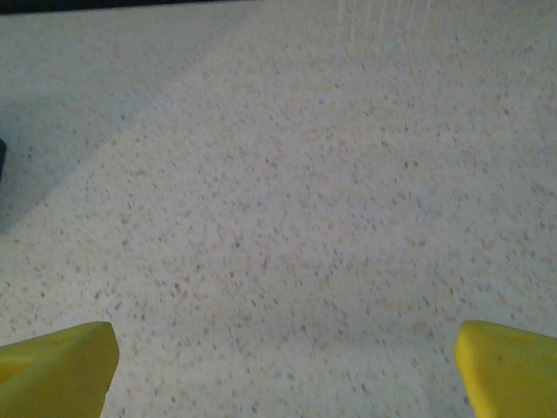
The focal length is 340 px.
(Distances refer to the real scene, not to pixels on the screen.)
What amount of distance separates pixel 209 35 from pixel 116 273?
11.25 inches

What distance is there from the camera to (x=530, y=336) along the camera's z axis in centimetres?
7.8

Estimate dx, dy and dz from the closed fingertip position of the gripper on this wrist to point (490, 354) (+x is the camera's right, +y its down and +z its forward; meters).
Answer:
(0.048, -0.001, -0.014)

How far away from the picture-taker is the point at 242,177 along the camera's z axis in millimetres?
246

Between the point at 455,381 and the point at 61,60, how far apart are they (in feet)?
1.487

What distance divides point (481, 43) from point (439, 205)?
21.3cm

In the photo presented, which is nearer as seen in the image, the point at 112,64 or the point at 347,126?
the point at 347,126

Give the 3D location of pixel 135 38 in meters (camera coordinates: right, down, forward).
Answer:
(-0.163, -0.196, 0.381)

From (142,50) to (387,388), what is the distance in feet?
1.268

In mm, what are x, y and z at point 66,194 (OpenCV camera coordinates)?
(-157, -13, 250)

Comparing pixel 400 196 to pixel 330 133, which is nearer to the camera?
pixel 400 196

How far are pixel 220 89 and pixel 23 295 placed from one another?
8.67 inches

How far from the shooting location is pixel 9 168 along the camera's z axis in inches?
10.69

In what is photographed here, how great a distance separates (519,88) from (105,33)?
0.433 metres

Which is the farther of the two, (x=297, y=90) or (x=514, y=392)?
(x=297, y=90)

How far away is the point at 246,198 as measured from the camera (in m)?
0.235

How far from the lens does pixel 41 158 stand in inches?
10.85

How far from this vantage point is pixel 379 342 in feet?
0.569

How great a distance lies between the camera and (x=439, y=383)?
0.161 m

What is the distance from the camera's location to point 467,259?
19.6cm

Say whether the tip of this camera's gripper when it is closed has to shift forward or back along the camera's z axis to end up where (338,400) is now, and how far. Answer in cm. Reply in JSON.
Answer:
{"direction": "forward", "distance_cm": 6.7}

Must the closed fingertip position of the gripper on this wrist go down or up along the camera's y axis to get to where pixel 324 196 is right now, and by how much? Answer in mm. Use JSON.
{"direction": "up", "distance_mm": 46}

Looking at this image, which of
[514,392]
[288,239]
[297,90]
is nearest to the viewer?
[514,392]

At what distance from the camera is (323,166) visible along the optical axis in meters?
0.247

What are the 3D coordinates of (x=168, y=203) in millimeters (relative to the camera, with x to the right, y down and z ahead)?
(-78, -6, 238)

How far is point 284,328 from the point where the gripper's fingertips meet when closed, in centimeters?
9.2

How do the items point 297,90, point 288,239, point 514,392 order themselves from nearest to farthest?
point 514,392 → point 288,239 → point 297,90
